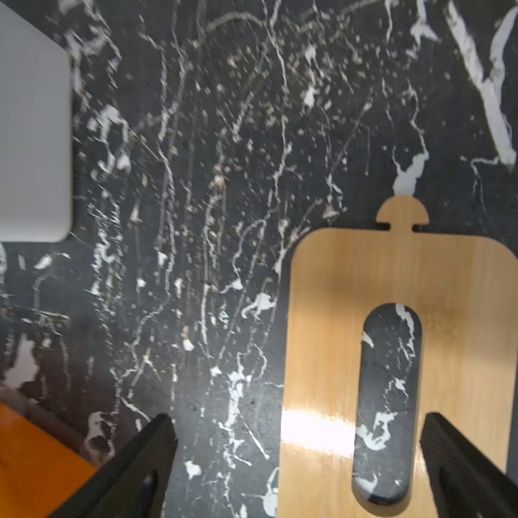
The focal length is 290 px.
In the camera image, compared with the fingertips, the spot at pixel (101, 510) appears lower.
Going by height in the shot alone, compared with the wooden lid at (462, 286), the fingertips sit lower.
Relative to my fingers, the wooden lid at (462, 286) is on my right.
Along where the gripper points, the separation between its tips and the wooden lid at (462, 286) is 2.4 in.
